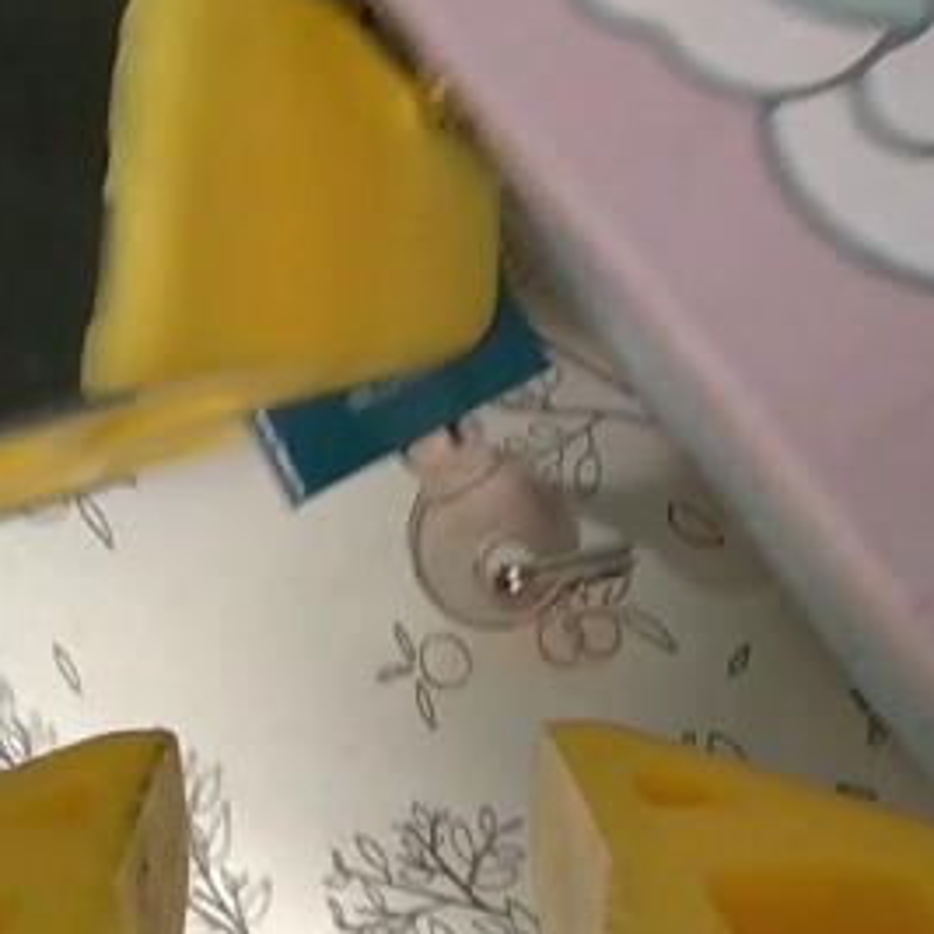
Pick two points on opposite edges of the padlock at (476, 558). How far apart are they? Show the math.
Real size: about 1.8 cm
Endpoints: (439, 604), (541, 480)
Apparent size = sqrt((541 - 439)^2 + (604 - 480)^2) = 161 px
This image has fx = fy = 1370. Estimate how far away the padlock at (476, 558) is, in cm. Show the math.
Depth = focal length * real size / apparent size = 1370 * 1.8 / 161 = 15.3 cm
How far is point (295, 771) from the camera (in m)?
0.149
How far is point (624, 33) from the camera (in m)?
0.083
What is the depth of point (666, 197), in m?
0.082
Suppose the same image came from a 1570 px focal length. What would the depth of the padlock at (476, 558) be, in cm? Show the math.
Depth = focal length * real size / apparent size = 1570 * 1.8 / 161 = 17.6 cm
